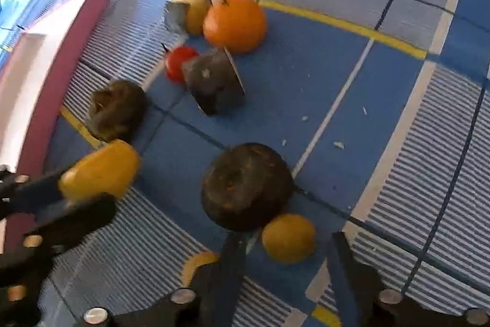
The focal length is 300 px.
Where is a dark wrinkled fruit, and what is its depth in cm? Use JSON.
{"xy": [246, 186], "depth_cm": 12.9}
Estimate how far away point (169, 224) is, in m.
0.156
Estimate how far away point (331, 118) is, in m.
0.158
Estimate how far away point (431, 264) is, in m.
0.121
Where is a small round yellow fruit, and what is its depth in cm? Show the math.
Position in the image: (289, 237)
Edges: (267, 253), (312, 224)
Size in the image = sqrt((312 - 267)^2 + (253 - 224)^2) = 54 px
True size: about 2.3 cm
Depth = focal length * true size / size in the image = 300 * 2.3 / 54 = 12.8 cm
